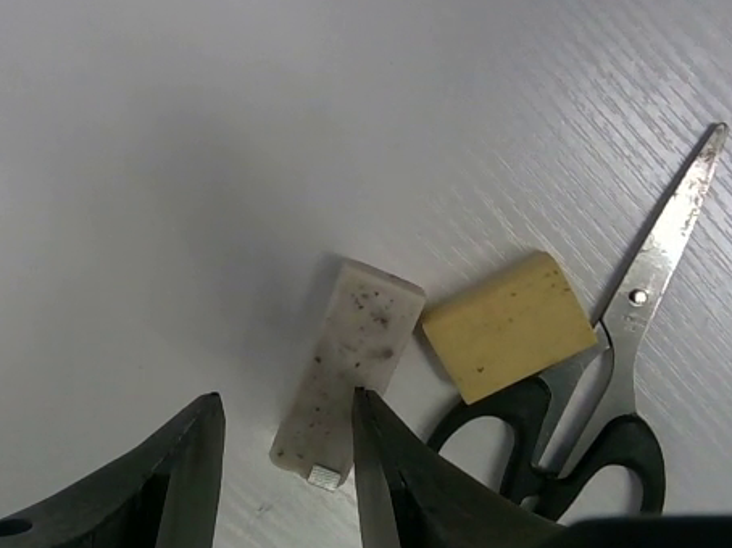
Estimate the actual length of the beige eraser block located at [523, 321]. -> about 3.2 cm
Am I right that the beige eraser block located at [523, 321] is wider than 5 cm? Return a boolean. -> false
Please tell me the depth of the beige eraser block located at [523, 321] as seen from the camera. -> about 14.0 cm
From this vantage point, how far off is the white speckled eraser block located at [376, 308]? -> about 15.2 cm
